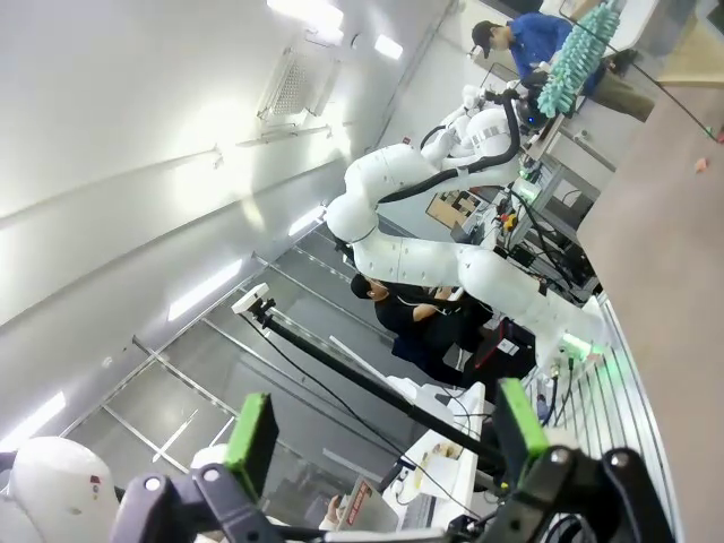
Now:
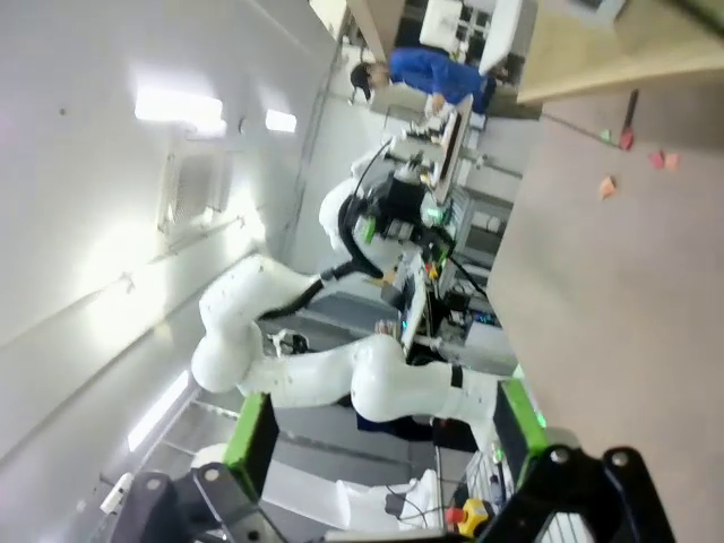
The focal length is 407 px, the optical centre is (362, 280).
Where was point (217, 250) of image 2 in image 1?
[303, 151]
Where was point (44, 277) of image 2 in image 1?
[145, 130]
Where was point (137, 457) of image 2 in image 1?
[174, 328]
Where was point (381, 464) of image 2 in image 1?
hidden
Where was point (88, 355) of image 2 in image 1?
[164, 215]
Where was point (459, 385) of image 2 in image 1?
[544, 294]
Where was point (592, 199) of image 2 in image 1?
[689, 172]
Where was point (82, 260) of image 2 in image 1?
[183, 124]
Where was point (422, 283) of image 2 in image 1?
[494, 231]
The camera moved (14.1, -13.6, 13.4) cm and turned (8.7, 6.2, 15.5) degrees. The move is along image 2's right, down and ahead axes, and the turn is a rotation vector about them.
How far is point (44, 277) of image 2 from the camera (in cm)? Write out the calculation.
Match in image 1: (145, 130)
Lens distortion: too large to triangulate
Estimated depth ~ 155.6 cm
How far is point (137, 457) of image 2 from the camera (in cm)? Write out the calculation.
Match in image 1: (174, 328)
Lens distortion: too large to triangulate
Estimated depth ~ 267.3 cm
